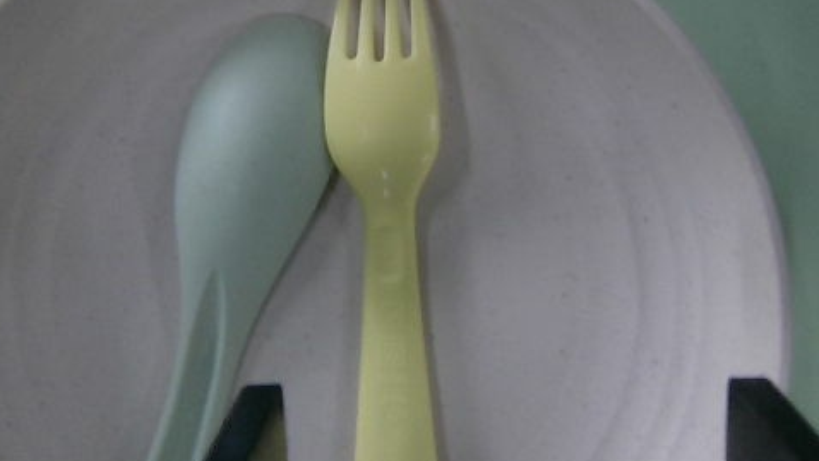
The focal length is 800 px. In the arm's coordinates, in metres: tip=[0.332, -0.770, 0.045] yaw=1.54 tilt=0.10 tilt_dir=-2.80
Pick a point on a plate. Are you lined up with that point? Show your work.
Plate: at (600, 240)
Going straight down, the gripper lands at: (497, 352)
Offset right in the picture ~ 0.025 m
Offset up in the picture ~ 0.027 m
Picture right, in the arm's axes = (cos(yaw), sin(yaw)) = (cos(1.54), sin(1.54)) = (0.031, 1.000)
Picture up, in the arm's axes = (-sin(yaw), cos(yaw)) = (-1.000, 0.031)
Move = offset right * picture right + offset up * picture up = 0.025 * (0.031, 1.000) + 0.027 * (-1.000, 0.031) = (-0.026, 0.026) m
New position = tip + move = (0.332, -0.770) + (-0.026, 0.026) = (0.306, -0.744) m
Length of the move = sqrt((-0.026)**2 + 0.026**2) = 0.037 m
Lined up (within 0.02 m)? 0.037 >= 0.02, so no
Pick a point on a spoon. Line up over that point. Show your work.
Spoon: at (254, 168)
Going straight down, the gripper lands at: (497, 352)
Offset right in the picture ~ -0.054 m
Offset up in the picture ~ 0.047 m
Picture right, in the arm's axes = (cos(yaw), sin(yaw)) = (cos(1.54), sin(1.54)) = (0.031, 1.000)
Picture up, in the arm's axes = (-sin(yaw), cos(yaw)) = (-1.000, 0.031)
Move = offset right * picture right + offset up * picture up = -0.054 * (0.031, 1.000) + 0.047 * (-1.000, 0.031) = (-0.049, -0.053) m
New position = tip + move = (0.332, -0.770) + (-0.049, -0.053) = (0.283, -0.823) m
Length of the move = sqrt((-0.049)**2 + (-0.053)**2) = 0.072 m
Lined up already (within 0.02 m)? 0.072 >= 0.02, so no
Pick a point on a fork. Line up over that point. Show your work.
Fork: at (379, 86)
Going straight down, the gripper lands at: (497, 352)
Offset right in the picture ~ -0.026 m
Offset up in the picture ~ 0.065 m
Picture right, in the arm's axes = (cos(yaw), sin(yaw)) = (cos(1.54), sin(1.54)) = (0.031, 1.000)
Picture up, in the arm's axes = (-sin(yaw), cos(yaw)) = (-1.000, 0.031)
Move = offset right * picture right + offset up * picture up = -0.026 * (0.031, 1.000) + 0.065 * (-1.000, 0.031) = (-0.066, -0.024) m
New position = tip + move = (0.332, -0.770) + (-0.066, -0.024) = (0.266, -0.794) m
Length of the move = sqrt((-0.066)**2 + (-0.024)**2) = 0.070 m
Lined up already (within 0.02 m)? 0.070 >= 0.02, so no
